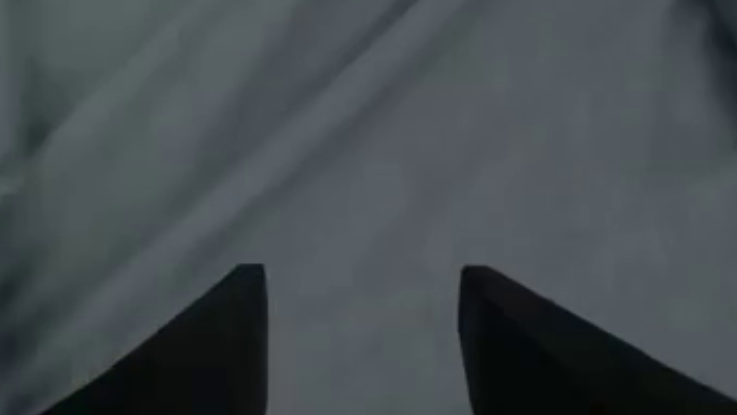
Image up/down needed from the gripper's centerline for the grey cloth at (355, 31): up
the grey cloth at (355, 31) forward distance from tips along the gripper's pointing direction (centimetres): 12.9
